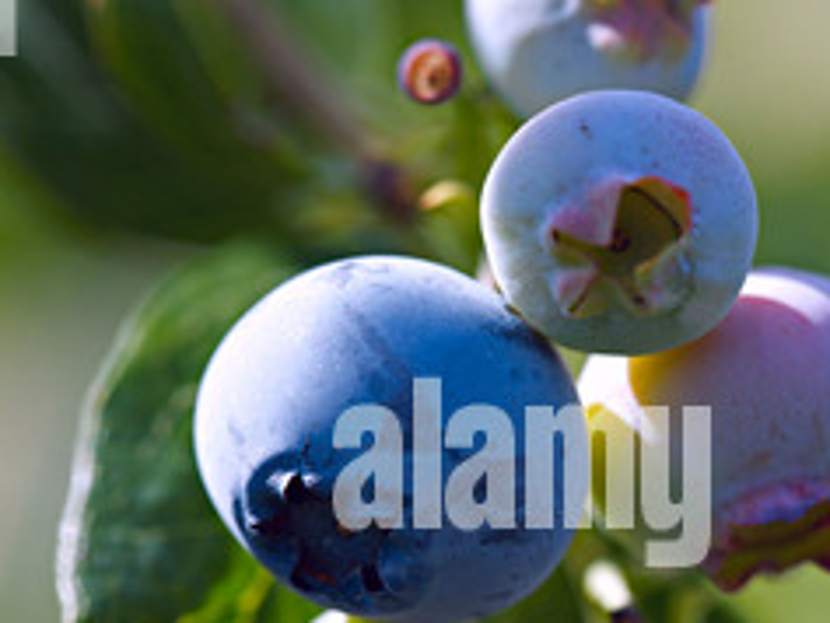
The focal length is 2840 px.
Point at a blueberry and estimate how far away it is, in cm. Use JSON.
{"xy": [344, 421], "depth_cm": 10.7}
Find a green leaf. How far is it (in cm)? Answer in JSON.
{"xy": [159, 593], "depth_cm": 13.1}
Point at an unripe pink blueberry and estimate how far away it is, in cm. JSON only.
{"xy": [779, 418], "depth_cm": 11.3}
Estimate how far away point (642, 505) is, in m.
0.117
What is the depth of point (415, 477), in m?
0.107
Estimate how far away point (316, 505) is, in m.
0.108
